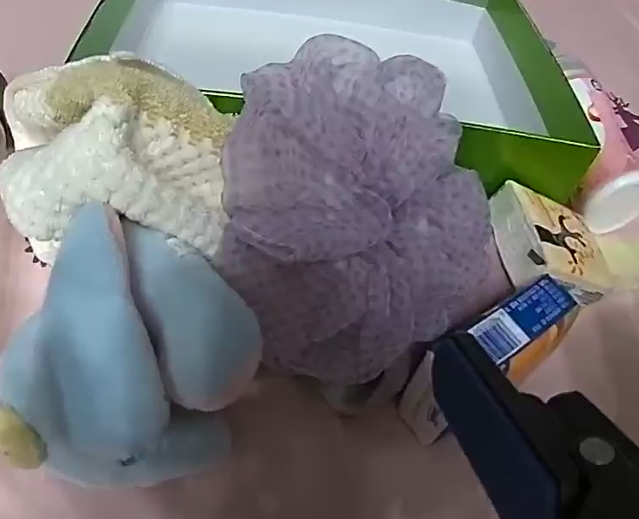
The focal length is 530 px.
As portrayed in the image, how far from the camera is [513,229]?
0.24m

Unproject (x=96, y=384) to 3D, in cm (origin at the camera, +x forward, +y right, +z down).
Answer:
(12.9, -5.8, 3.5)

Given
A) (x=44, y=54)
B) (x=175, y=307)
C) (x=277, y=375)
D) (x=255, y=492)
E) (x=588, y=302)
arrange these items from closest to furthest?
(x=175, y=307) → (x=255, y=492) → (x=277, y=375) → (x=588, y=302) → (x=44, y=54)

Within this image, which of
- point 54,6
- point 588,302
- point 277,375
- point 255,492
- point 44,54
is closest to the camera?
point 255,492

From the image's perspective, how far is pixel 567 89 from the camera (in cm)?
26.8

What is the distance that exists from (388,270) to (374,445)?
8.0 cm

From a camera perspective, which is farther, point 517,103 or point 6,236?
point 517,103

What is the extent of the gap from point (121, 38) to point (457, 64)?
25.2 centimetres

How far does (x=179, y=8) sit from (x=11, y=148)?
0.618 feet

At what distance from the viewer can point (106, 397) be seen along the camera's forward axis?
0.13 m

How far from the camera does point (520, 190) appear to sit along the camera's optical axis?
24.7cm

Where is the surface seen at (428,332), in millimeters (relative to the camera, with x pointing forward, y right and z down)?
(188, 40, 27)

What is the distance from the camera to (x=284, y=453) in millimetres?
201

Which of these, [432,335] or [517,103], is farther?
[517,103]

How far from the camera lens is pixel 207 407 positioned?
0.473 ft

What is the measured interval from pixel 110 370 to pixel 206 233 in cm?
5.7

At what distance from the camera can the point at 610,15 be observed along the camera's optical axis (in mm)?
524

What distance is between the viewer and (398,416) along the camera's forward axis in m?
0.22

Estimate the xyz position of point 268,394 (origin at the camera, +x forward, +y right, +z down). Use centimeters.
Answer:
(21.5, -2.0, 5.6)

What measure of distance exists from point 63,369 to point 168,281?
4.0 centimetres

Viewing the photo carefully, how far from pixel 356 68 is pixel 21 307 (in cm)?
17.9

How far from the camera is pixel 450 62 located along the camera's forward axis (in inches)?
15.00

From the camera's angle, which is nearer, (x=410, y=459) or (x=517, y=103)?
(x=410, y=459)
